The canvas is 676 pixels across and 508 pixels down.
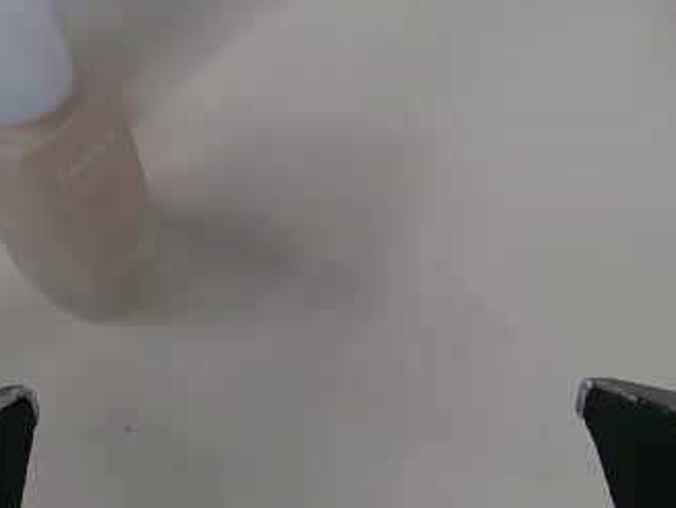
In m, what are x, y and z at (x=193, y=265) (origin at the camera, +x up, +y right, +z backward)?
(-0.003, -0.040, -0.223)

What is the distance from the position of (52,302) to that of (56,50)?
0.240 feet

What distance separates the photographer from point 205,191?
24.0 centimetres

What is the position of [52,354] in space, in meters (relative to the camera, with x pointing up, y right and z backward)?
(-0.026, -0.075, -0.206)

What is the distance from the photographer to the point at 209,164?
0.246 metres

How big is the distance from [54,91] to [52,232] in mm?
35

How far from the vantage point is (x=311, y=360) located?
0.202m

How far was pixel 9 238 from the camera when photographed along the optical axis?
0.201 meters

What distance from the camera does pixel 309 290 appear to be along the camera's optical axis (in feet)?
0.708

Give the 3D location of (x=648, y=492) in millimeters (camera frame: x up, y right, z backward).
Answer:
(-26, 33, -89)

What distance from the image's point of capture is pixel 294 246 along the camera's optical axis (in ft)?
0.739

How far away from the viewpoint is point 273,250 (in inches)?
8.85

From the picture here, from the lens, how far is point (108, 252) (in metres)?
0.206

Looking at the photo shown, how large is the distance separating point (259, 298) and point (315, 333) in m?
0.019

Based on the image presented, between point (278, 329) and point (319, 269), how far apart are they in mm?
22

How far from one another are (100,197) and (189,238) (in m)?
0.039

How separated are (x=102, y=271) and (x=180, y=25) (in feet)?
0.389

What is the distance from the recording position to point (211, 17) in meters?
0.292
